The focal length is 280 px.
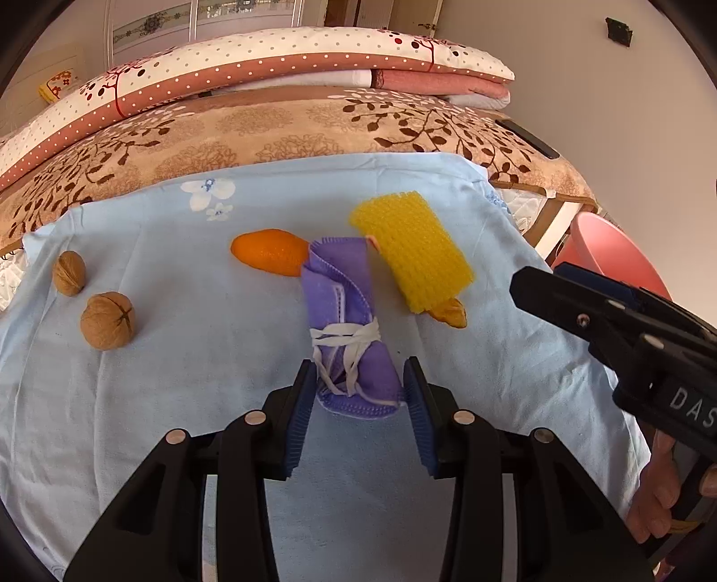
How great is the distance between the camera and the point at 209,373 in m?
0.123

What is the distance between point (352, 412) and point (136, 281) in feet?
0.543

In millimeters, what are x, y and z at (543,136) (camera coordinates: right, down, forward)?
(1033, -892, 1103)

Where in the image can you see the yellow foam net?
(410, 255)

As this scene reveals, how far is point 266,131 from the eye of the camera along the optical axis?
0.277 m

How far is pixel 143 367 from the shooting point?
114 mm

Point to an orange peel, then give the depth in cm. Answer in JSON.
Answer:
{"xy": [269, 258], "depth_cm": 16.1}

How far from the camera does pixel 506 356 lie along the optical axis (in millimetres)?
156

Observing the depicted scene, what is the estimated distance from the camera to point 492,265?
205 mm

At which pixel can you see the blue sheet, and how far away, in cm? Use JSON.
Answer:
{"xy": [179, 381], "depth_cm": 11.6}

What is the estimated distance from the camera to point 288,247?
16.2 cm

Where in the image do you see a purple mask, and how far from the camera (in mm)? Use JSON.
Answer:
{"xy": [350, 323], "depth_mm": 126}

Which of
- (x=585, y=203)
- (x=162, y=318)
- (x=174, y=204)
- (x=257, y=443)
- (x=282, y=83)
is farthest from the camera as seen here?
(x=585, y=203)

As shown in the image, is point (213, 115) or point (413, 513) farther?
point (213, 115)

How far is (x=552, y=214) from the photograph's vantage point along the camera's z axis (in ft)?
1.575

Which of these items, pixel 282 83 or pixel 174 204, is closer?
pixel 174 204

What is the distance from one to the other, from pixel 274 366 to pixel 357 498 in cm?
7.7

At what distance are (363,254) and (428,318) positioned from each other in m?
0.056

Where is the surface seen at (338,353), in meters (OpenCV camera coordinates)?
(-0.009, 0.026, 0.119)

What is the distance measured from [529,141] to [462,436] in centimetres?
60.5

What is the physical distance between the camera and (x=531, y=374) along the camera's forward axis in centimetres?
14.9

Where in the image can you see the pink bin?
(619,260)

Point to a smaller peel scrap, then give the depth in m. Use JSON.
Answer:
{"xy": [451, 314], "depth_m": 0.150}
